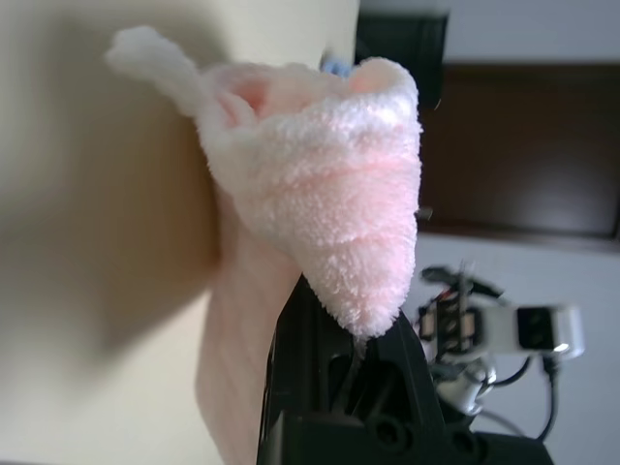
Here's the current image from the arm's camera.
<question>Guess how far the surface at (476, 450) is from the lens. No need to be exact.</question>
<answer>About 63 mm.</answer>
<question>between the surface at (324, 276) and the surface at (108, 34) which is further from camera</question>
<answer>The surface at (108, 34).</answer>
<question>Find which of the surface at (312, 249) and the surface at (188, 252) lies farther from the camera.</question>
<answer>The surface at (188, 252).</answer>
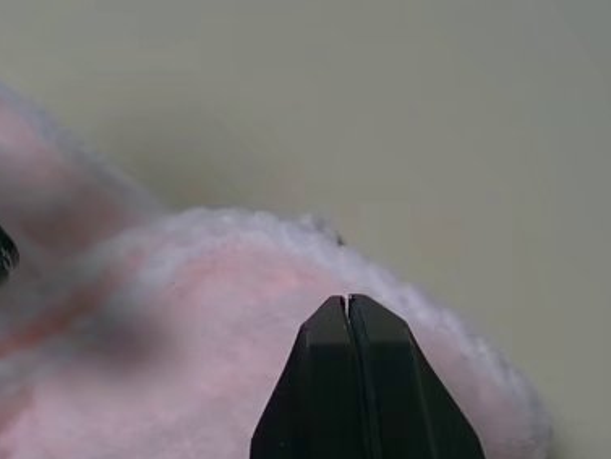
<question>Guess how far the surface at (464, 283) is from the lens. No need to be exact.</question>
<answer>About 206 mm.</answer>
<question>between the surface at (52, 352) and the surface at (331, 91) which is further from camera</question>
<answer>The surface at (331, 91).</answer>
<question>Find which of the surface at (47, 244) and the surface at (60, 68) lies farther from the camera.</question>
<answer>The surface at (60, 68).</answer>
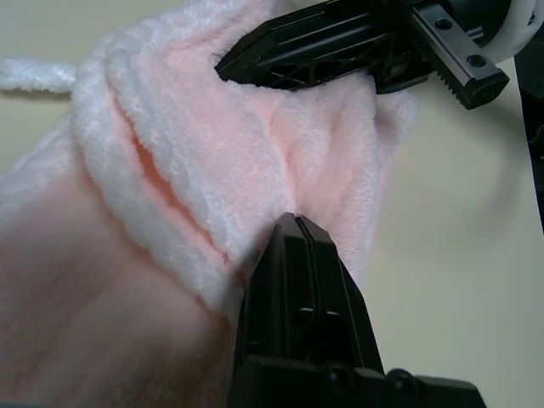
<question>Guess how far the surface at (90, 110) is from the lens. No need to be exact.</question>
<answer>About 149 mm.</answer>
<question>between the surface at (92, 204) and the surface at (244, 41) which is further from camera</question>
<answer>The surface at (244, 41).</answer>
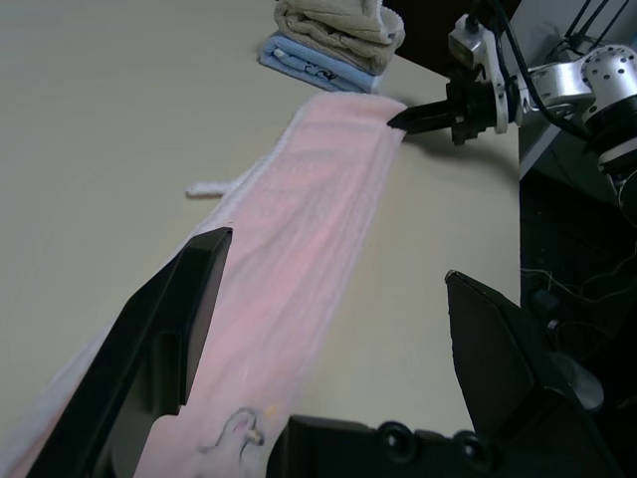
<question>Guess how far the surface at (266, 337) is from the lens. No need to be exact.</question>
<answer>About 251 mm.</answer>
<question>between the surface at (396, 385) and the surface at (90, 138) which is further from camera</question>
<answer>The surface at (90, 138).</answer>
